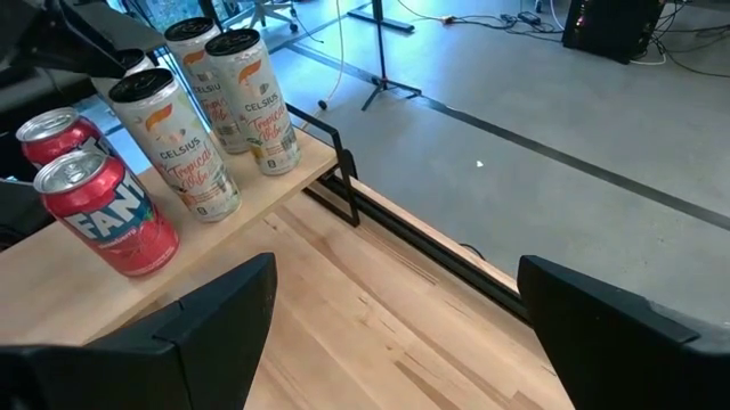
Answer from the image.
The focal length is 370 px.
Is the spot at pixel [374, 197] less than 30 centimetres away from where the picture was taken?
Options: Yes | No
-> No
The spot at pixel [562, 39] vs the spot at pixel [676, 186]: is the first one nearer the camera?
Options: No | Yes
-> No
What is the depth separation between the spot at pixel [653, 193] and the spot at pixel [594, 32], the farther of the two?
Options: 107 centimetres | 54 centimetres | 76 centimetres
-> 76 centimetres
